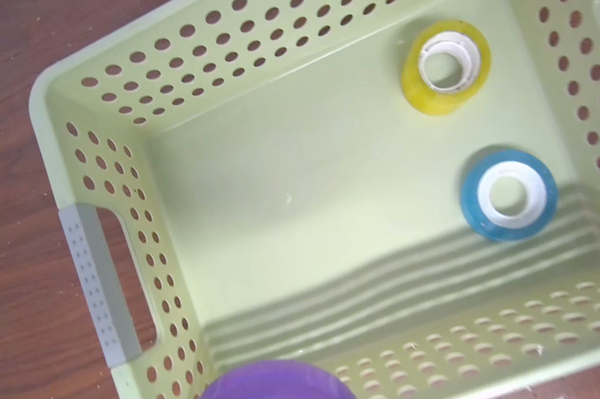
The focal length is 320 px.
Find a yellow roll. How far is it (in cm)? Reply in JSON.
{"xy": [451, 38], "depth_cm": 20.9}
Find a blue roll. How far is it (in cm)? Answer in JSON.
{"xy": [512, 163], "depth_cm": 21.1}
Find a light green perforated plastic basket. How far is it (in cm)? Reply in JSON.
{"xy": [230, 122], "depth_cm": 23.7}
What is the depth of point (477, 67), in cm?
20.8
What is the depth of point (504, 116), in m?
0.217
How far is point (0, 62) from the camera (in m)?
0.275
